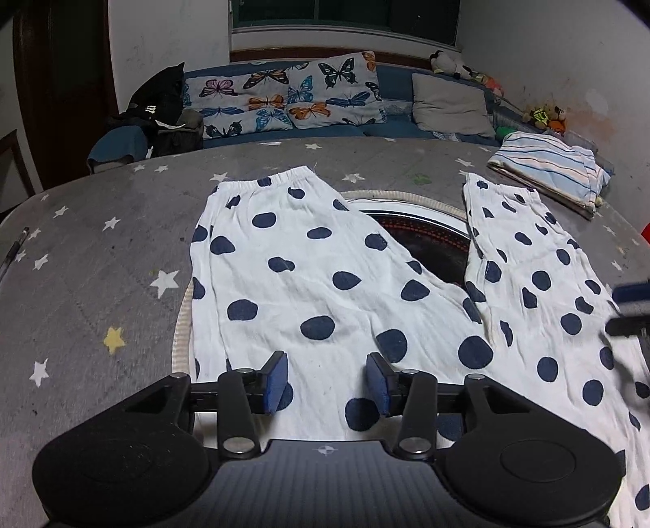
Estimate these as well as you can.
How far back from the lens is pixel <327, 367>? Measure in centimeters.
16.4 cm
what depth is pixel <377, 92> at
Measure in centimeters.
151.9 cm
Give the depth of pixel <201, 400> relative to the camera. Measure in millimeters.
81 mm
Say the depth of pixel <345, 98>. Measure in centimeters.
148.7 cm
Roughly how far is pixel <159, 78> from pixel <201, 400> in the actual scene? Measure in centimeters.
184.9 cm
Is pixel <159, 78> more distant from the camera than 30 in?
yes
